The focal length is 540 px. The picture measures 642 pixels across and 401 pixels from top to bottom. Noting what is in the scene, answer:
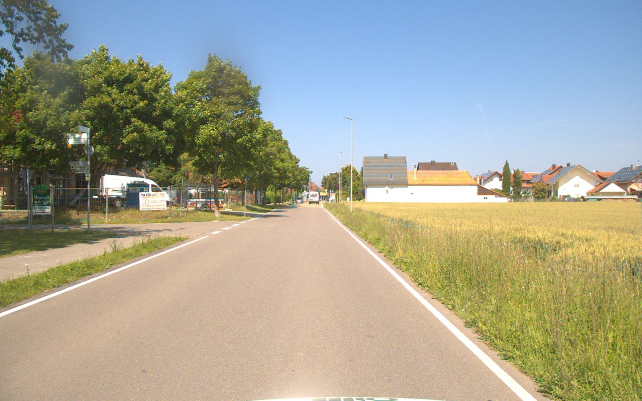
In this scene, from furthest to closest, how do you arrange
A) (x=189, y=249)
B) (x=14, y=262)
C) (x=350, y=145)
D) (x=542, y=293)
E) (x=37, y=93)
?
(x=350, y=145) > (x=37, y=93) > (x=189, y=249) > (x=14, y=262) > (x=542, y=293)

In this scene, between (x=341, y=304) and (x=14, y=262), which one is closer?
(x=341, y=304)

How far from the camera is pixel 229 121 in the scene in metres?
35.8

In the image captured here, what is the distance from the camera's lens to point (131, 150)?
32140 mm

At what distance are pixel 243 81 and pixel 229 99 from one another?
183 centimetres

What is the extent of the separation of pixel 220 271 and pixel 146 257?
3.28 m

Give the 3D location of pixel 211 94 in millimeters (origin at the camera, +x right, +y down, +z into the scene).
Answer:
(-7771, -6622, 36507)

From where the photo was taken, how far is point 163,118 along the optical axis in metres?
33.2

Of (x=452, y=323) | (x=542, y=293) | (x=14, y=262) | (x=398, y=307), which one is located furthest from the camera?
(x=14, y=262)

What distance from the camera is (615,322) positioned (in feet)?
16.6

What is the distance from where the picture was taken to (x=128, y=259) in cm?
1262

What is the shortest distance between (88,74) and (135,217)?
8.26 m

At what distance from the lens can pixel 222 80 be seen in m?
37.3

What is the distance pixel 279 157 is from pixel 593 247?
2300 inches

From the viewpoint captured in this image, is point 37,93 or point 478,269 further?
point 37,93

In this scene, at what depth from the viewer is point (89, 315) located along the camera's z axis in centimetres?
674

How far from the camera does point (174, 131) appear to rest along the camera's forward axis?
110 ft

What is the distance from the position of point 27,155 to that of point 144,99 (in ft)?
23.5

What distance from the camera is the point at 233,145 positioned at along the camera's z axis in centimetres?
3679

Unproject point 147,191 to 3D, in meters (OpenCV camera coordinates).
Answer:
(-12.17, -0.40, 36.89)

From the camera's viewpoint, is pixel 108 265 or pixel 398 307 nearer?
pixel 398 307

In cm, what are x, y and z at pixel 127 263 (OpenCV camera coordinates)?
(-448, 141, 1214)

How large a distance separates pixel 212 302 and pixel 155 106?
2712cm
